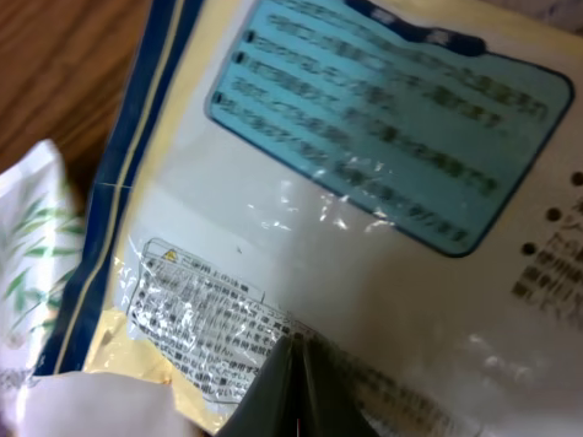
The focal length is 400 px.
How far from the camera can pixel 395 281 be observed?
0.093 m

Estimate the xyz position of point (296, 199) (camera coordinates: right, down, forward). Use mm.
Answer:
(1, -5, 100)

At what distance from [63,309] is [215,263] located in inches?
2.04

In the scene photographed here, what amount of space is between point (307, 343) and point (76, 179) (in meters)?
0.118

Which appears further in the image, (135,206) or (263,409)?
(135,206)

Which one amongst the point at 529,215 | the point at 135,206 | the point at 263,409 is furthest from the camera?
the point at 135,206

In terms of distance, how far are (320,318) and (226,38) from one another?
75 mm

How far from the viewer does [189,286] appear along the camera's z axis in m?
0.112

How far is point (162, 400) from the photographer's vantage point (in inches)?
5.67

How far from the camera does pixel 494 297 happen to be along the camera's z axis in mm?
87

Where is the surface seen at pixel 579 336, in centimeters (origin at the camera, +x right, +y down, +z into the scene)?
(6.1, 2.5, 8.2)

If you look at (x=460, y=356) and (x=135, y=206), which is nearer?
(x=460, y=356)

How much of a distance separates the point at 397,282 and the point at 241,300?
4.1 cm

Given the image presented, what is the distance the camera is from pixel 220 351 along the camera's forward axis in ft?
0.357

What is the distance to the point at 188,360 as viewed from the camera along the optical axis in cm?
11.2

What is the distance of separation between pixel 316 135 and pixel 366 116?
0.013 m

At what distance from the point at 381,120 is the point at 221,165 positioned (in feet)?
0.141

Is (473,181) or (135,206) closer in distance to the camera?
(473,181)

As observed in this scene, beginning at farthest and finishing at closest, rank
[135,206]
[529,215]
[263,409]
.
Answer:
[135,206] → [529,215] → [263,409]

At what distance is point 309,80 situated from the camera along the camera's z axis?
0.313 feet

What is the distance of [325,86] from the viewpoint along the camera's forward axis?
9.4 cm

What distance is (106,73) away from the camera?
0.445 ft

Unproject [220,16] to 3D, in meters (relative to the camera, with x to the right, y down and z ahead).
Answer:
(-0.018, -0.051, 0.100)
